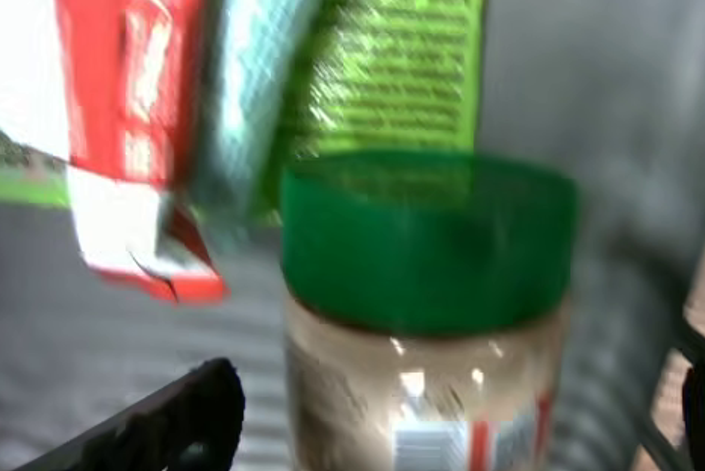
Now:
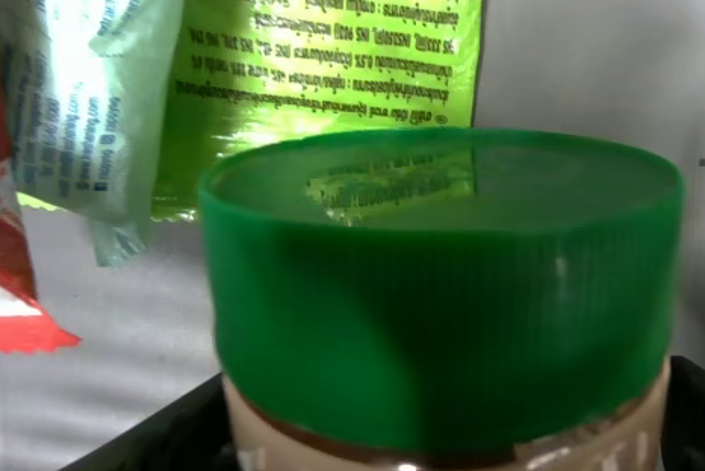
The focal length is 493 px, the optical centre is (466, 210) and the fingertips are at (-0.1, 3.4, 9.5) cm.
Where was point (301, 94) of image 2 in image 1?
[354, 130]
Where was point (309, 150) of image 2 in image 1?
[356, 161]
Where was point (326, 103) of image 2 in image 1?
[370, 135]
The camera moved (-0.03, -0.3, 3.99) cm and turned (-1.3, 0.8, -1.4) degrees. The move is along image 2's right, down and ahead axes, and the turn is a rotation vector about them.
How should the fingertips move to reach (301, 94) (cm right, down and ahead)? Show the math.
In image 1: (354, 130)
Lens distortion: small
With the camera's turn undone = (354, 130) rotated by (1.3, -0.8, 1.4) degrees = (348, 115)
Shift in x = 348 - 301 = 47 px
Pixels from centre = 348 - 466 = -118 px
Depth = (focal length × move right - pixels from centre × move ahead) / shift = (493 × (-0.03) - (-118) × 3.99) / 47 = (-14.79 - (-470.82)) / 47 = 456.03 / 47 = 9.7 cm
Right of the camera = (x - centre x) × depth / focal length = (301 - 466) × 9.7 / 493 = -3.2 cm
Down from the camera = (y - centre y) × depth / focal length = (94 - 210) × 9.7 / 493 = -2.3 cm
Offset = (right, down, depth) - fingertips = (-3.2, -2.3, 9.7) - (-0.1, 3.4, 9.5) = (-3.1, -5.7, 0.2) cm
Is that point where the fingertips would close? no
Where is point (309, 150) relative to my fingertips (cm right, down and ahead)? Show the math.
In image 1: (356, 161)
Lens distortion: small
With the camera's turn undone = (356, 161) rotated by (1.3, -0.8, 1.4) degrees = (350, 147)
Shift in x = 350 - 309 = 41 px
Pixels from centre = 350 - 466 = -116 px
Depth = (focal length × move right - pixels from centre × move ahead) / shift = (493 × (-0.03) - (-116) × 3.99) / 41 = (-14.79 - (-462.84)) / 41 = 448.05 / 41 = 10.9 cm
Right of the camera = (x - centre x) × depth / focal length = (309 - 466) × 10.9 / 493 = -3.5 cm
Down from the camera = (y - centre y) × depth / focal length = (150 - 210) × 10.9 / 493 = -1.3 cm
Offset = (right, down, depth) - fingertips = (-3.5, -1.3, 10.9) - (-0.1, 3.4, 9.5) = (-3.4, -4.7, 1.4) cm
Is that point where the fingertips would close? no
